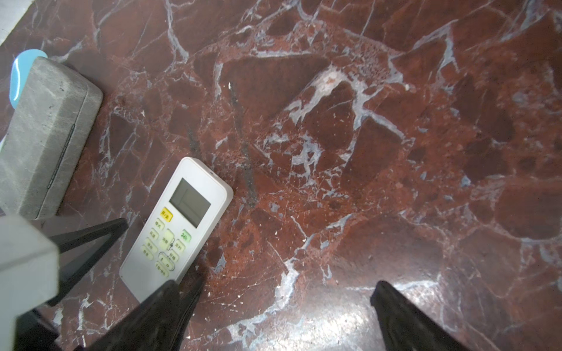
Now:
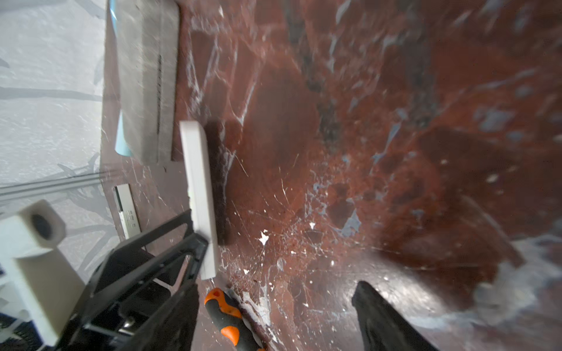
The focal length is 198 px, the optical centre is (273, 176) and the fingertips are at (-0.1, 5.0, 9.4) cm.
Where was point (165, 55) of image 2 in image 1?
[80, 124]
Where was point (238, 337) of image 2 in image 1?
out of view
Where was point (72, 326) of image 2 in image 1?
out of view
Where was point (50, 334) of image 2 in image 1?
out of view
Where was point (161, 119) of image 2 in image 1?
[57, 175]
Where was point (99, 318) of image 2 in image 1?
out of view
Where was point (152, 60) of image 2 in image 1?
[64, 127]
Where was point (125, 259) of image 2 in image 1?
out of view
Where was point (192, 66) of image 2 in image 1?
[106, 138]
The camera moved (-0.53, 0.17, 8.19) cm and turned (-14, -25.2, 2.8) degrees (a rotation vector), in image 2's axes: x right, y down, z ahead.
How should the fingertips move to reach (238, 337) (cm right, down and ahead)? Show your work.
In image 1: out of view, so can't triangulate
Depth by eye ~ 19.2 cm
Right of the camera ~ -3.4 cm
Down from the camera ~ 14.6 cm
Offset = (right, down, depth) - fingertips = (-3.4, 14.6, 19.2) - (-0.1, 5.0, 9.4) = (-3.3, 9.6, 9.8) cm
Between the fingers? no
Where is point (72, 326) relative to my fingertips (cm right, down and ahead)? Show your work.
In image 1: out of view, so can't triangulate
Depth by eye ~ 13.3 cm
Right of the camera ~ -13.6 cm
Down from the camera ~ 9.4 cm
Offset = (right, down, depth) - fingertips = (-13.6, 9.4, 13.3) - (-0.1, 5.0, 9.4) = (-13.5, 4.4, 3.9) cm
Between the fingers? no
